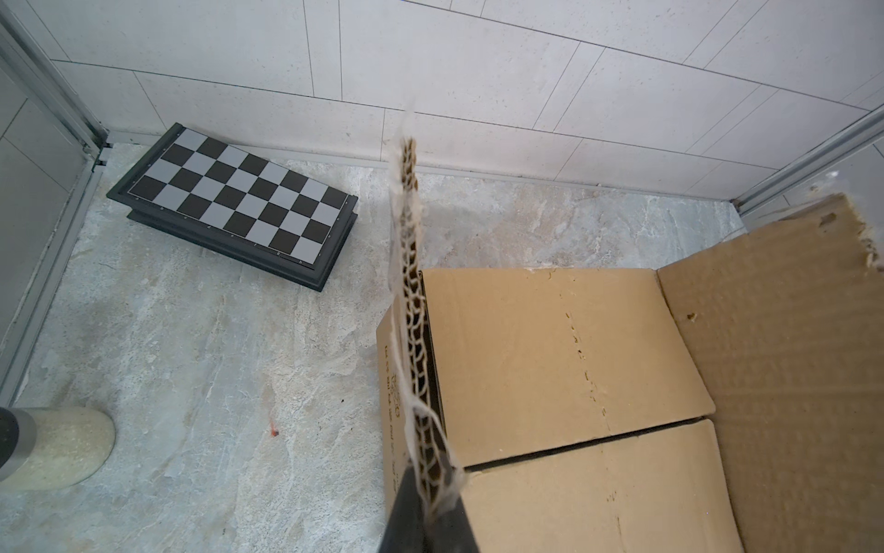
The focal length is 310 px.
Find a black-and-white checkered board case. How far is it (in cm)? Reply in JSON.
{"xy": [204, 191], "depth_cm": 37.4}
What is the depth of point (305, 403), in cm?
34.4
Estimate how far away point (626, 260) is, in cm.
53.2
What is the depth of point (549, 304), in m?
0.22
